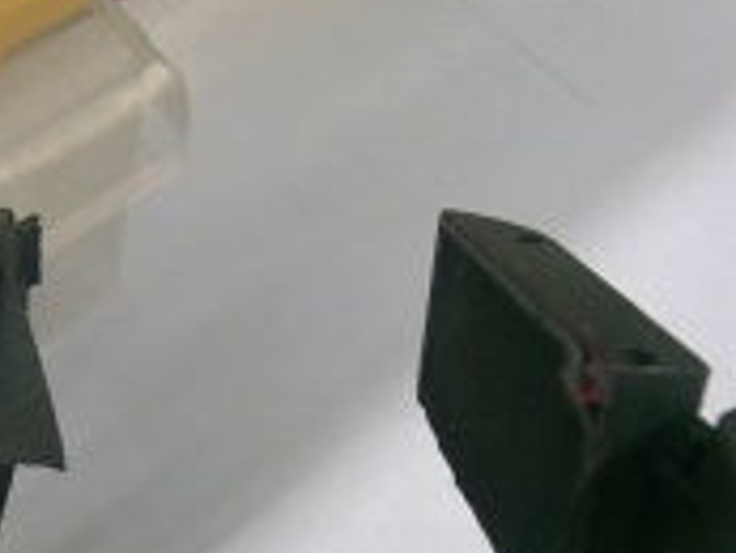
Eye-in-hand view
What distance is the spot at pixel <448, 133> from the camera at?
Roughly 29.0 centimeters from the viewpoint.
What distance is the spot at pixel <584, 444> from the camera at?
Roughly 8.7 centimeters from the viewpoint.
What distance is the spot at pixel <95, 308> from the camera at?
Roughly 23.1 centimeters from the viewpoint.
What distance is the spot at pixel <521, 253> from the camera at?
Roughly 10.7 centimeters from the viewpoint.
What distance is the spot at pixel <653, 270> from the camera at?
Roughly 28.4 centimeters from the viewpoint.
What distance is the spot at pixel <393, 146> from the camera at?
Roughly 28.2 centimeters from the viewpoint.
